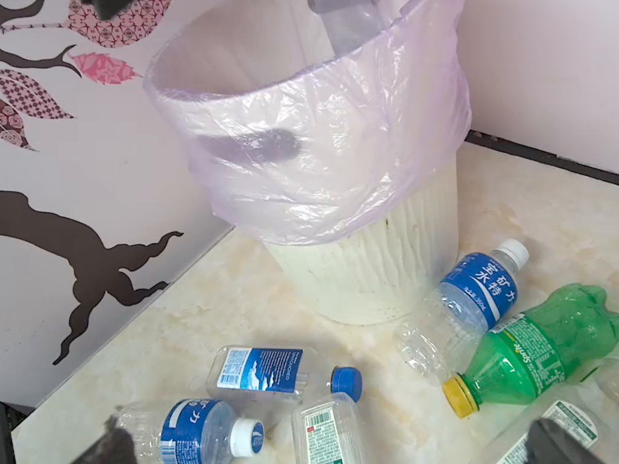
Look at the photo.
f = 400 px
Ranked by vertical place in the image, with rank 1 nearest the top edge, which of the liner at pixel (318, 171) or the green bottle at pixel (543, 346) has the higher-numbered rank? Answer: the green bottle
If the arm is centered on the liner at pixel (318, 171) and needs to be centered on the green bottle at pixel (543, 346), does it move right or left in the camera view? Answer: right
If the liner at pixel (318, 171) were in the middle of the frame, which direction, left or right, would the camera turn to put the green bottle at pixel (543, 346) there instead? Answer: right
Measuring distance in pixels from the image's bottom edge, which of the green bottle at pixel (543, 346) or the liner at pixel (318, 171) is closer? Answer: the green bottle
